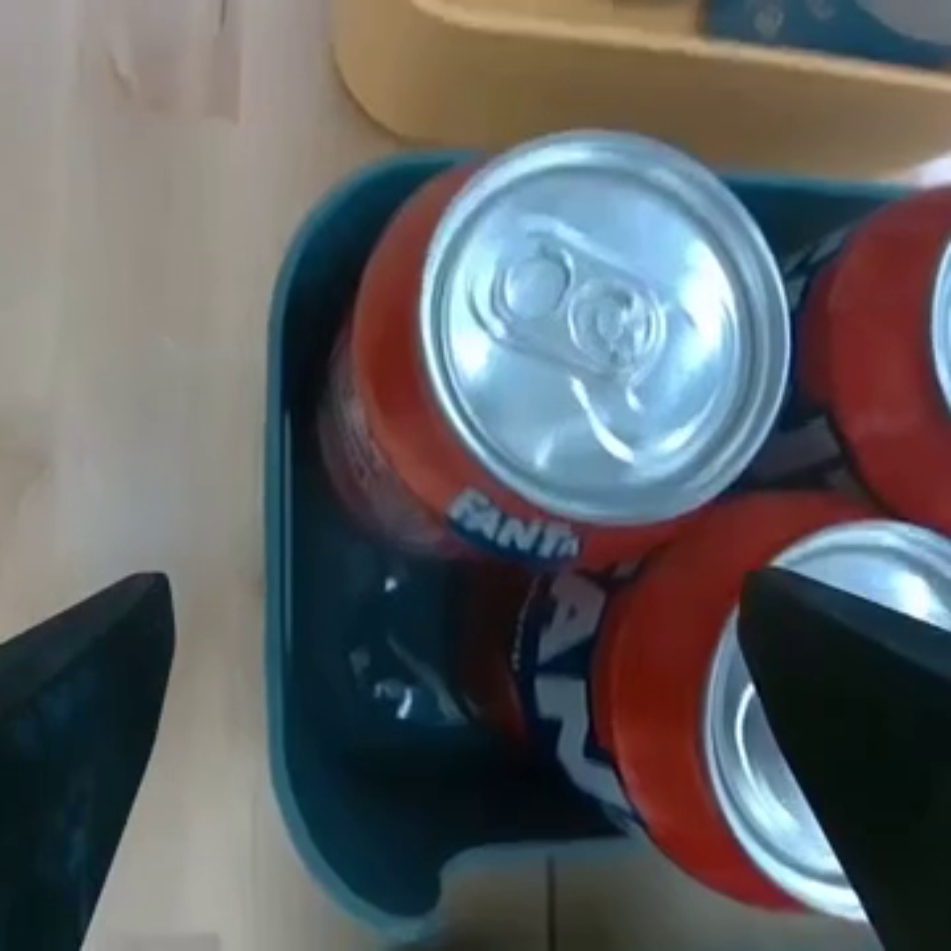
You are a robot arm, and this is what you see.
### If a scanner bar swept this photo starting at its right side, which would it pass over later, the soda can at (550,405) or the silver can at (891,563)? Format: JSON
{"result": "the soda can"}

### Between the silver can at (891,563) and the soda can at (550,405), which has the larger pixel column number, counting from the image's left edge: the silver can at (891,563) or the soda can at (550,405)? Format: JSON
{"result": "the silver can"}

